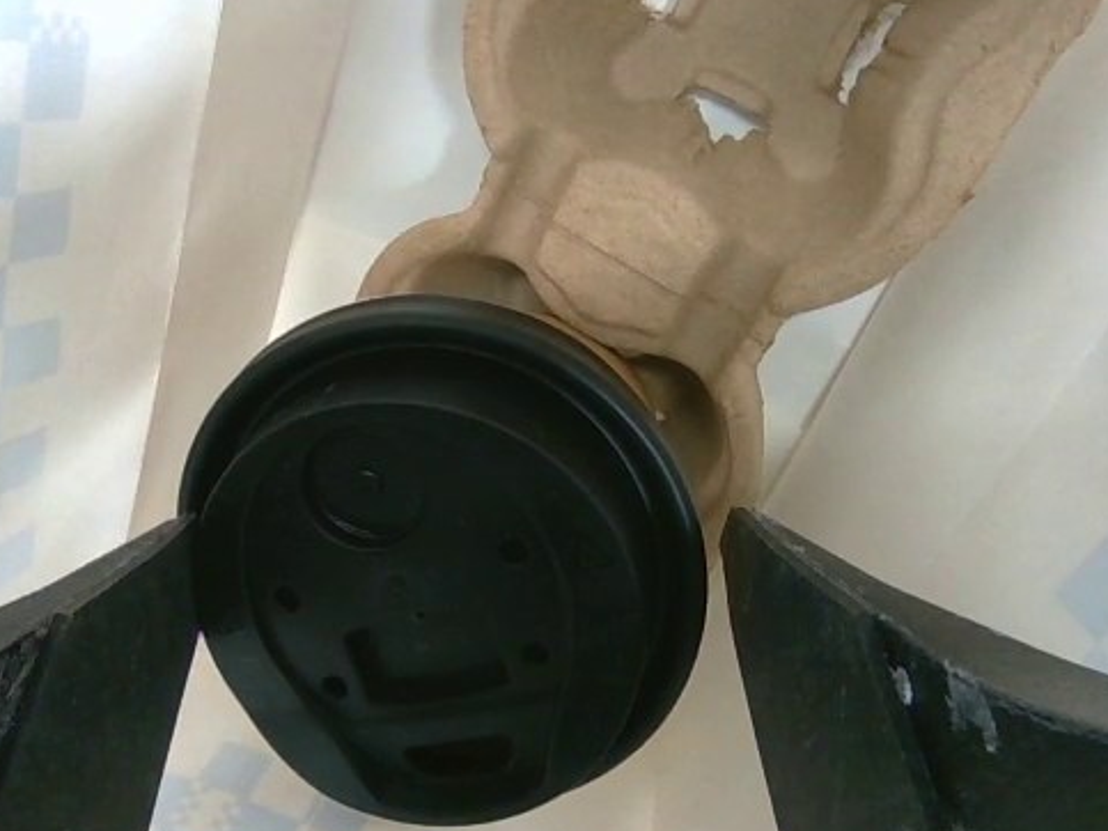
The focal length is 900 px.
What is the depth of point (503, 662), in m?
0.132
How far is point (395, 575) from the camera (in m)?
0.131
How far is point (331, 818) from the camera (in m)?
0.183
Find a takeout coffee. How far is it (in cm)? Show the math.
Position in the image: (439, 558)
Opposite edges: (321, 314), (561, 795)
Size in pixels = sqrt((561 - 321)^2 + (795 - 314)^2) = 538 px
Physical size: about 8.0 cm
Distance = focal length * physical size / size in pixels = 900 * 8.0 / 538 = 13.4 cm
